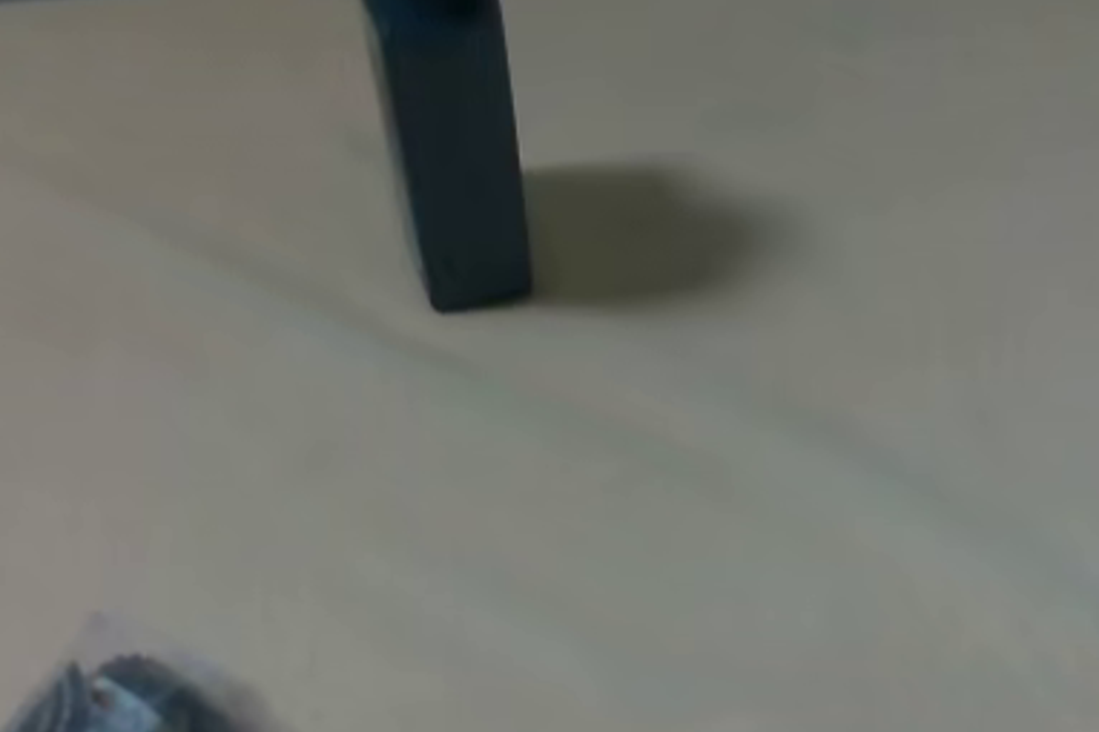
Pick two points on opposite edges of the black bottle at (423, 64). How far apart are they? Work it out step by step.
Actual size ~ 3.5 cm
Endpoints: (377, 74), (506, 47)
Apparent size = sqrt((506 - 377)**2 + (74 - 47)**2) = 132 px
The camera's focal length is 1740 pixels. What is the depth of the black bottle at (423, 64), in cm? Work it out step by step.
Depth = focal length * actual size / apparent size = 1740 * 3.5 / 132 = 46.1 cm
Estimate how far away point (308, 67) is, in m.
0.620
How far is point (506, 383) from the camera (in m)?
0.522
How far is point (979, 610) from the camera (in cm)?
46.7
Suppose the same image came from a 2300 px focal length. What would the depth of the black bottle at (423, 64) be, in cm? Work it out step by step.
Depth = focal length * actual size / apparent size = 2300 * 3.5 / 132 = 61.0 cm
